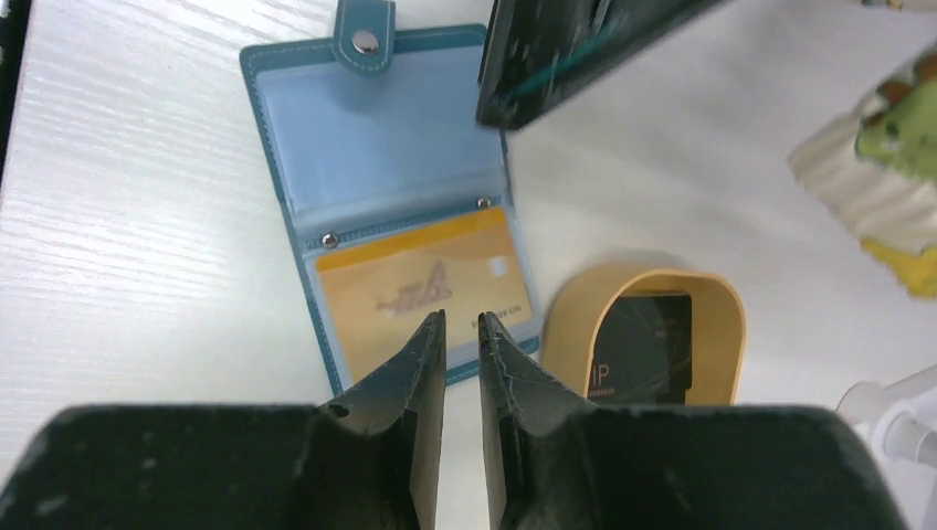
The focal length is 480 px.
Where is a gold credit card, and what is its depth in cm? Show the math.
Pixel: (443, 265)
Endpoints: (334, 320), (518, 260)
Apparent size = √((518 − 334)² + (320 − 260)²) = 194 px
Real size ≈ 8.4 cm
Depth = focal length × real size ÷ apparent size = 480 × 8.4 ÷ 194 = 20.8 cm
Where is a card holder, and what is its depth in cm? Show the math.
Pixel: (388, 166)
Endpoints: (284, 220), (506, 164)
Apparent size = √((506 − 284)² + (220 − 164)²) = 229 px
Real size ≈ 10.2 cm
Depth = focal length × real size ÷ apparent size = 480 × 10.2 ÷ 229 = 21.4 cm
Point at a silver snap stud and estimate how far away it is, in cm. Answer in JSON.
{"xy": [366, 44], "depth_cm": 16.2}
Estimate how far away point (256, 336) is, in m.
0.195
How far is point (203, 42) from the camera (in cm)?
17.4
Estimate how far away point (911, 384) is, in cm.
38.9
